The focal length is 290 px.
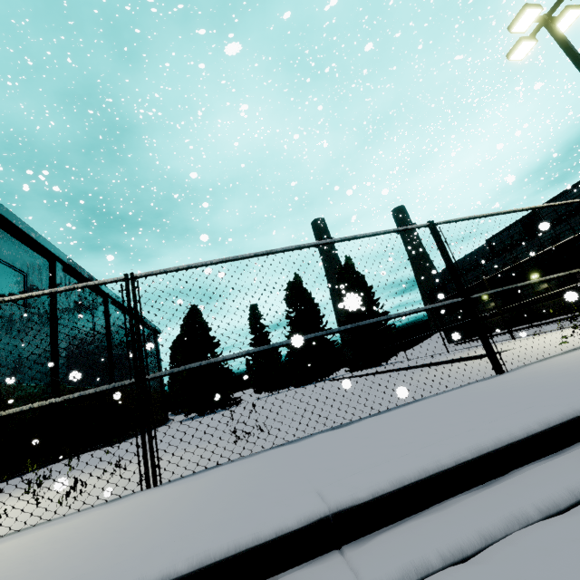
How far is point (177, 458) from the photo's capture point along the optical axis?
5574mm

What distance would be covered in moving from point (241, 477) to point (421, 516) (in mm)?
1898

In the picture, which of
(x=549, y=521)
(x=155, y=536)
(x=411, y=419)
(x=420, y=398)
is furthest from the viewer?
(x=420, y=398)

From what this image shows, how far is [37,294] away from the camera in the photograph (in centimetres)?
428

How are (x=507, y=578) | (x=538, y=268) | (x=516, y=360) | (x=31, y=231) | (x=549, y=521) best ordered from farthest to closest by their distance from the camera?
(x=538, y=268) → (x=31, y=231) → (x=516, y=360) → (x=549, y=521) → (x=507, y=578)

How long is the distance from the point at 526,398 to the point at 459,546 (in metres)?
2.22

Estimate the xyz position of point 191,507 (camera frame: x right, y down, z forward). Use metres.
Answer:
(-0.87, 1.93, 2.57)

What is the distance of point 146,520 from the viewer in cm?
255

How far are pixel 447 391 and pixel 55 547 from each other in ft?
16.5

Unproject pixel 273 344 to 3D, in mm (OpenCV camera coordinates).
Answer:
(-258, 845, 4469)

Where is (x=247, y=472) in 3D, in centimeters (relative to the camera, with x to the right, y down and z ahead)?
(-46, 201, 320)

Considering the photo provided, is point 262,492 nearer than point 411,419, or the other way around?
point 262,492

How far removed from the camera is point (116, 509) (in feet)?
10.4

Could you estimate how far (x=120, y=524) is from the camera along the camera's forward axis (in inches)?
105

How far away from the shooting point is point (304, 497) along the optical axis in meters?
2.01

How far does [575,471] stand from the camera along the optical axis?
1.83 m

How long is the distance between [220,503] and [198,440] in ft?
24.4

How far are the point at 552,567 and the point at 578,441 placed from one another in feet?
4.42

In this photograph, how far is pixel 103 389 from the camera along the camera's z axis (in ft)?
13.0

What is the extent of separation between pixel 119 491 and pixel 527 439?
4900mm

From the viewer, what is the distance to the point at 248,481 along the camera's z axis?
2.84m

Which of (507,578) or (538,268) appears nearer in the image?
(507,578)

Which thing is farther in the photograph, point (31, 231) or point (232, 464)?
point (31, 231)
